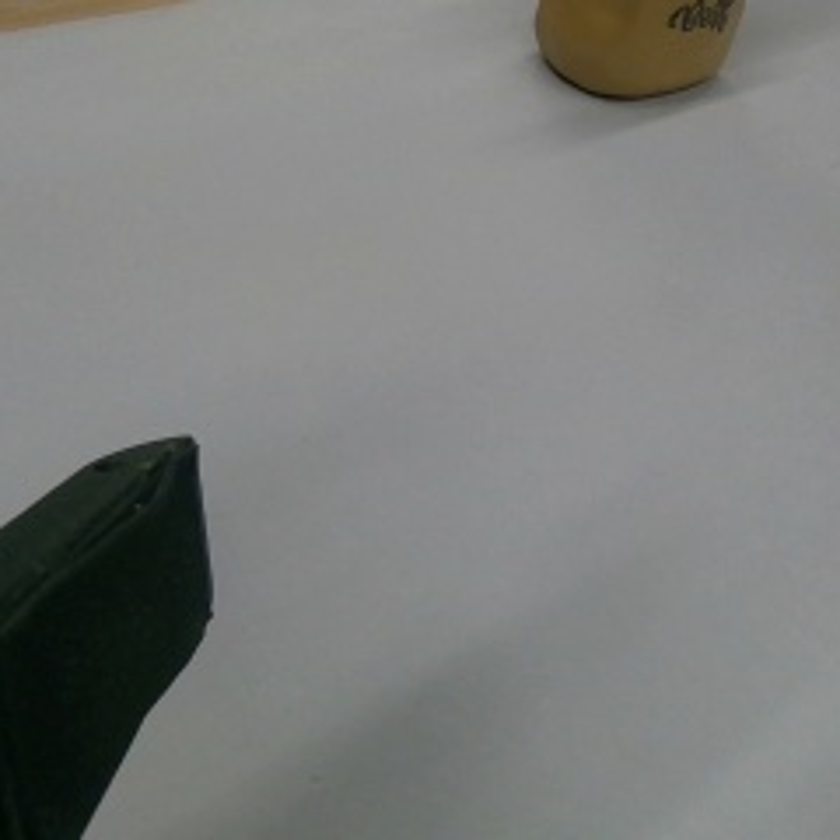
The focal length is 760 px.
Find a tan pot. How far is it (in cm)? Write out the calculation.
Position in the image: (638, 43)
Endpoints: (540, 50), (726, 50)
Size in the image = 726 - 540 = 186 px
True size: about 7.7 cm
Distance from the camera = focal length * true size / size in the image = 760 * 7.7 / 186 = 31.5 cm
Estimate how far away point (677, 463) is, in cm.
18.4
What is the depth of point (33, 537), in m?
0.07
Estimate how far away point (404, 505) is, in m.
0.17
